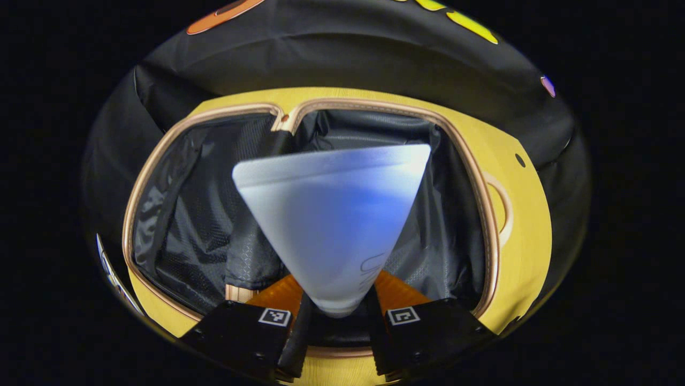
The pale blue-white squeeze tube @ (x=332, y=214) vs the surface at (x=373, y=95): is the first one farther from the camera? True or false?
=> False.
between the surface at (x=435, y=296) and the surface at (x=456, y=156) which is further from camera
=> surface at (x=456, y=156)
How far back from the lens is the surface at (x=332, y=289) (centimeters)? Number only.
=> 7.9
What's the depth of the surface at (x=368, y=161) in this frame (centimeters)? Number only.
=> 4.3
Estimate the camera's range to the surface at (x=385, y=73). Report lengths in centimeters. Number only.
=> 23.7
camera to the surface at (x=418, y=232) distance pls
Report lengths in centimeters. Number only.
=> 18.0
